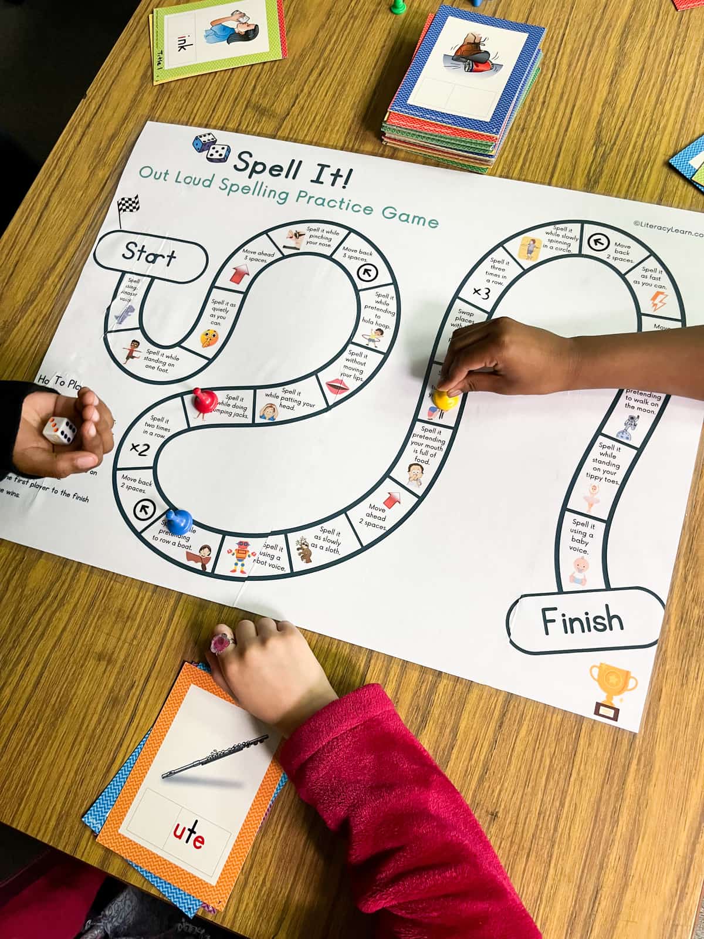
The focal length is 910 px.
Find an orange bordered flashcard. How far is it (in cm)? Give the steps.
Pixel: (199, 796)
Endpoints: (175, 885), (218, 688)
Apparent size = sqrt((218 - 175)^2 + (885 - 688)^2) = 202 px
Physical size: about 11.2 cm
Distance = focal length * physical size / apparent size = 910 * 11.2 / 202 = 50.5 cm
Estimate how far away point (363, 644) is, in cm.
51.5
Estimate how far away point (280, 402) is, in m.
0.572
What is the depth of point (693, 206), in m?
0.574
